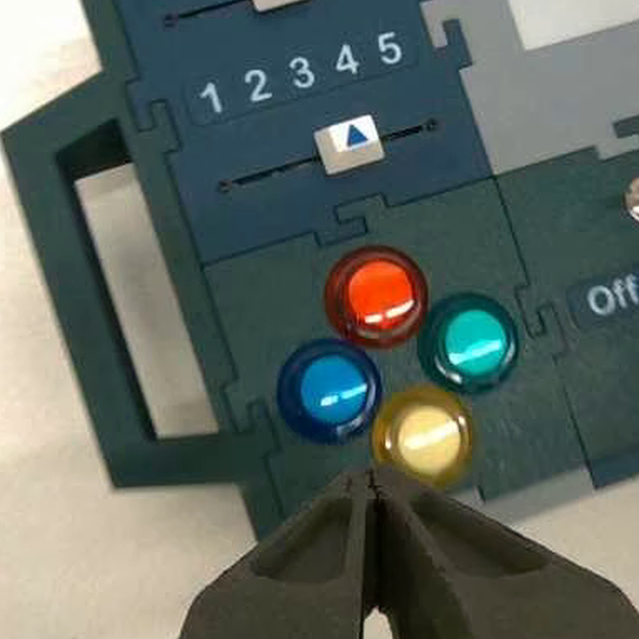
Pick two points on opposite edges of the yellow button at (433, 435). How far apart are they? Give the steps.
Actual size ≈ 3.1 cm
Opposite edges: (380, 412), (471, 453)
Apparent size = sqrt((471 - 380)^2 + (453 - 412)^2) = 100 px
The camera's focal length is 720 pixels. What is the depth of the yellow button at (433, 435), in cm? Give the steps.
Depth = focal length * actual size / apparent size = 720 * 3.1 / 100 = 22.3 cm
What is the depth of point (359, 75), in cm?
22.4
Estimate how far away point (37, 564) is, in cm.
30.2
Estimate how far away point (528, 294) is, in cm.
22.8
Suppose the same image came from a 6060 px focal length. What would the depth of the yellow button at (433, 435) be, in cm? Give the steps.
Depth = focal length * actual size / apparent size = 6060 * 3.1 / 100 = 187.9 cm
